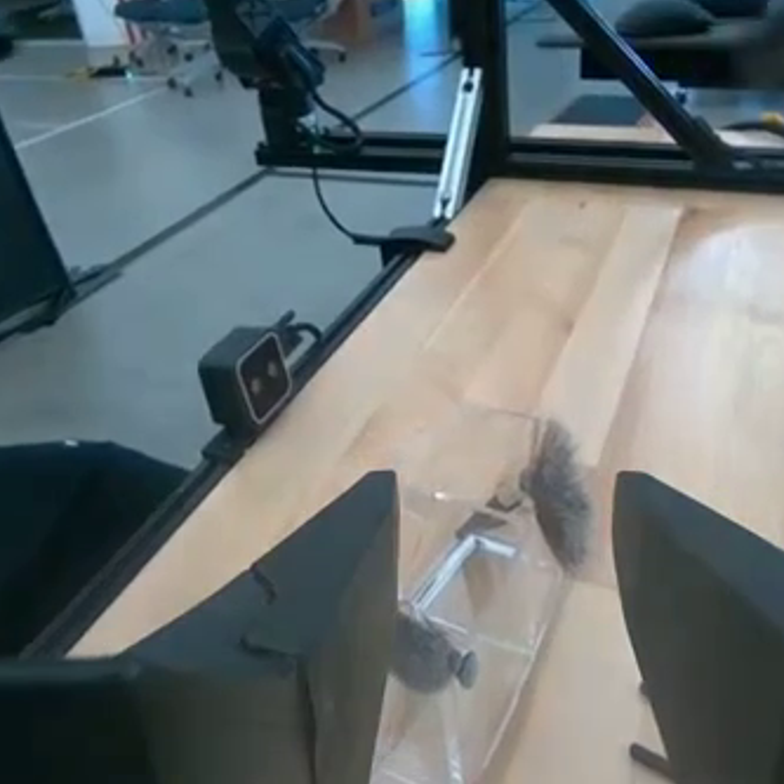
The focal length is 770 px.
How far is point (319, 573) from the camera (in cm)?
7.2
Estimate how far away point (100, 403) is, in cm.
194.9
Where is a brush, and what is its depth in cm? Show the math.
Location: (429, 662)
Edges: (410, 686), (445, 633)
Span in pixels = √((445 − 410)² + (686 − 633)²) = 64 px
Actual span ≈ 1.7 cm
Distance = focal length × actual span ÷ span in pixels = 770 × 1.7 ÷ 64 = 20.5 cm
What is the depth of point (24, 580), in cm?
55.0
